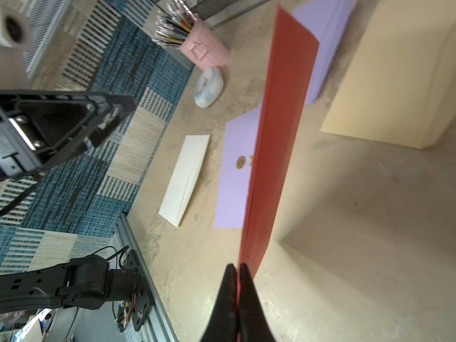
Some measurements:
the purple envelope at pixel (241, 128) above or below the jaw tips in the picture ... above
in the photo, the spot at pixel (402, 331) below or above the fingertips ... below
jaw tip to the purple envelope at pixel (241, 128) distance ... 332 millimeters
